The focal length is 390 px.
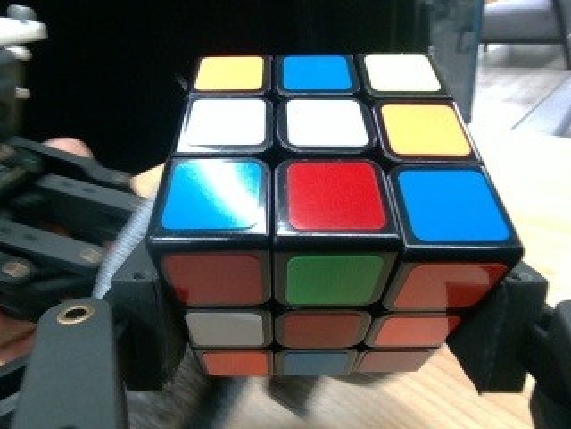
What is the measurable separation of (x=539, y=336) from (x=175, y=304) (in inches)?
2.60

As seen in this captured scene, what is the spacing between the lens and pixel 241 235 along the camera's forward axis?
60mm

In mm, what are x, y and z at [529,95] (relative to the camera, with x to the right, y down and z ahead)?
(1431, -698, 2292)

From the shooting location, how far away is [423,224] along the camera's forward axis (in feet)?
0.21

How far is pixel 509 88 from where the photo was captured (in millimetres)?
2457

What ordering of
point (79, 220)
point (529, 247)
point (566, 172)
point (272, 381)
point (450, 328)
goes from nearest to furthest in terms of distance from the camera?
point (450, 328) → point (79, 220) → point (272, 381) → point (529, 247) → point (566, 172)

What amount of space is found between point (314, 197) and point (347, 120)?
0.069 feet

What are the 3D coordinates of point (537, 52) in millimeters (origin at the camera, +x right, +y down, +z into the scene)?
(1969, -1261, 3043)

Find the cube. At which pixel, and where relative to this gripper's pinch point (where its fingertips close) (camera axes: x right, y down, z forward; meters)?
[334,229], offset (0.001, -0.004, -0.052)

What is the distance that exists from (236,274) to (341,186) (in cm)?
2.3

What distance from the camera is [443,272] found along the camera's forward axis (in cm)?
6.5

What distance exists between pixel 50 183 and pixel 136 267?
0.12m

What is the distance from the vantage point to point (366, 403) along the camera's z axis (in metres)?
0.22

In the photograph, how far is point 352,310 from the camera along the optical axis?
7.5 cm

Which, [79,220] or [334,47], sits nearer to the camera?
[79,220]

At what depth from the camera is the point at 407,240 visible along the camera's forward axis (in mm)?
61

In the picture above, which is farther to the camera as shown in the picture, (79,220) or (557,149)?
(557,149)

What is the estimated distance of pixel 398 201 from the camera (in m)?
0.07
